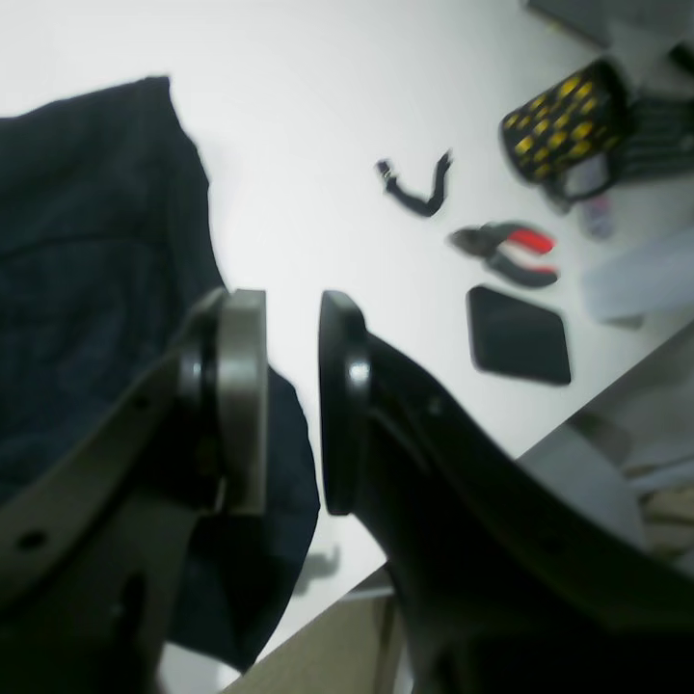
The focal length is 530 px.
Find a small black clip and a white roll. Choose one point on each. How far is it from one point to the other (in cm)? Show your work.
Small black clip: pixel (420, 204), depth ~ 46.0 cm
White roll: pixel (670, 276), depth ~ 55.1 cm
Gap across the image ~ 29.1 cm
Depth gap = 55.1 - 46.0 = 9.1 cm
Straight-line distance = sqrt(gap across the image**2 + depth gap**2) = sqrt(29.1**2 + 9.1**2) = 30.5 cm
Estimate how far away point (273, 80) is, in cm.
39.7
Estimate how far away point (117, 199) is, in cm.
29.8
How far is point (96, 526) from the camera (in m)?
0.06
